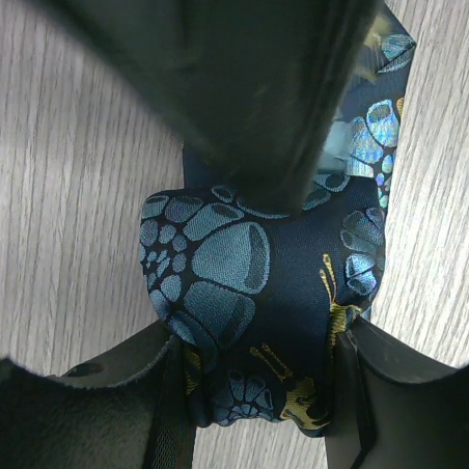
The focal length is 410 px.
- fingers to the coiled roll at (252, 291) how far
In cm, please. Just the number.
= 5.9
